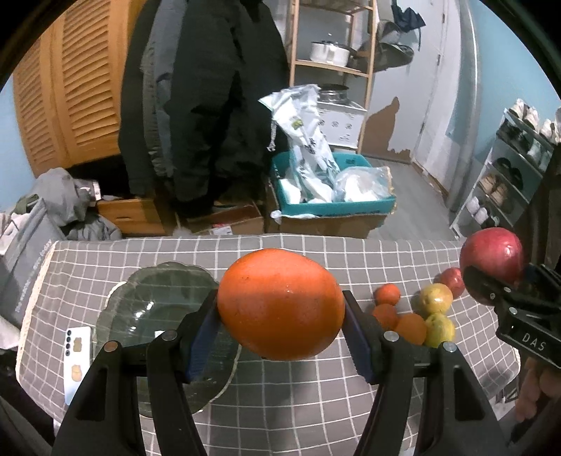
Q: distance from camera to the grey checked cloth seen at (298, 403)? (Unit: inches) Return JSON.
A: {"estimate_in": 8.4}
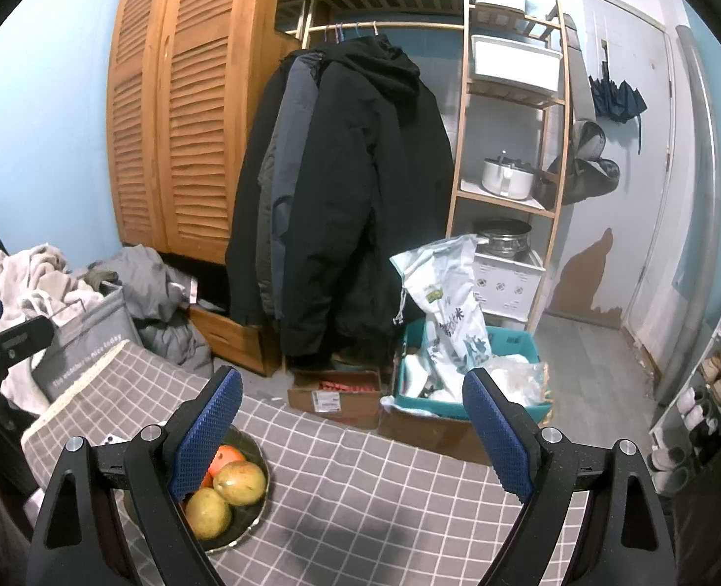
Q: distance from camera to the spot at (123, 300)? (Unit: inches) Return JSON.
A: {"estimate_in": 22.5}
